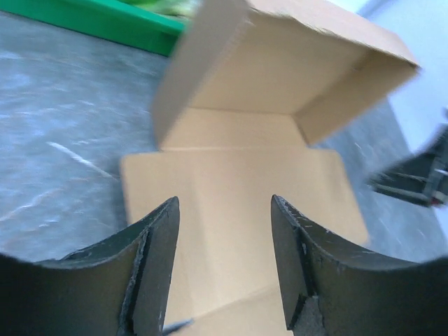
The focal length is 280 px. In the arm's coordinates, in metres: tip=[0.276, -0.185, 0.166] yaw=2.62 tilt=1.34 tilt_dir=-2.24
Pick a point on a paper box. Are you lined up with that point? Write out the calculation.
Paper box: at (267, 76)
Going straight down, the gripper lands at: (143, 244)
Offset right in the picture ~ 0.108 m
Offset up in the picture ~ 0.203 m
Picture right, in the arm's axes = (cos(yaw), sin(yaw)) = (cos(2.62), sin(2.62)) = (-0.867, 0.498)
Picture up, in the arm's axes = (-sin(yaw), cos(yaw)) = (-0.498, -0.867)
Move = offset right * picture right + offset up * picture up = 0.108 * (-0.867, 0.498) + 0.203 * (-0.498, -0.867) = (-0.195, -0.122) m
New position = tip + move = (0.276, -0.185) + (-0.195, -0.122) = (0.081, -0.307) m
Distance to move = sqrt((-0.195)**2 + (-0.122)**2) = 0.230 m
Lined up (within 0.02 m)? 0.230 >= 0.02, so no
